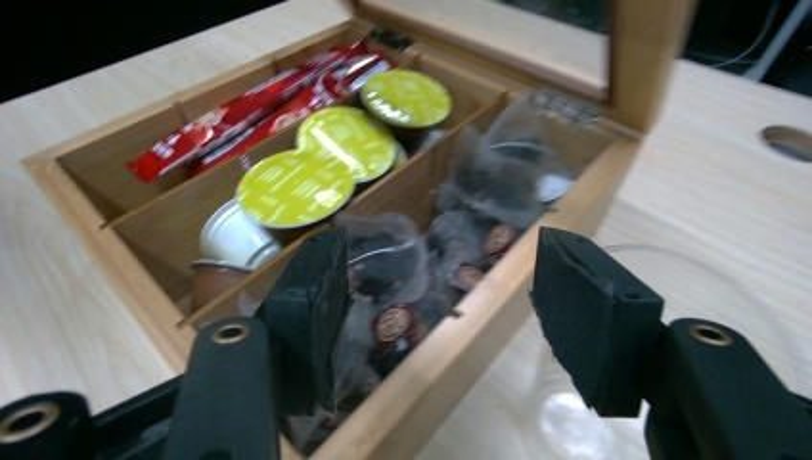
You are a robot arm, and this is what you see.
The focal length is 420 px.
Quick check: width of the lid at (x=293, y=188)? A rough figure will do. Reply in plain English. Around 5 centimetres, I'd say.
